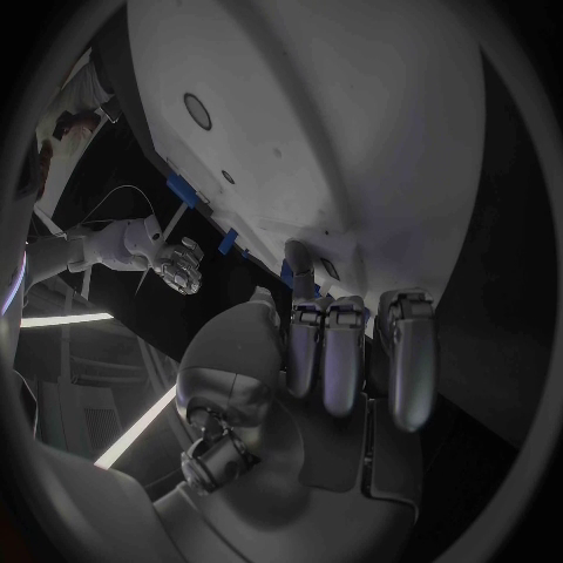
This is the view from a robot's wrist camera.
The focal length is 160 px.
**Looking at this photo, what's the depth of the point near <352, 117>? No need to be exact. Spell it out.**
four centimetres

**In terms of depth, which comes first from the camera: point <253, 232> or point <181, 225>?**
point <253, 232>

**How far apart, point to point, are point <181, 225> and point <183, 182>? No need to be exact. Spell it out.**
one hundred nine centimetres

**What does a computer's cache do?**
A cache keeps frequently used data close at hand so it can be accessed faster.

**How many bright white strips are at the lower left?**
Two strips

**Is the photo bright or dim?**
The photo is dim, with dark areas around its edges.

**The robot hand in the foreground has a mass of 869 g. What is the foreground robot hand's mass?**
The foreground robot hand has a mass of 869 g.

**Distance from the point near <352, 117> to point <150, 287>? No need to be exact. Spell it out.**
one hundred fifty-two centimetres

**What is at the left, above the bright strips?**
It is a pale robot arm with a mechanical hand.

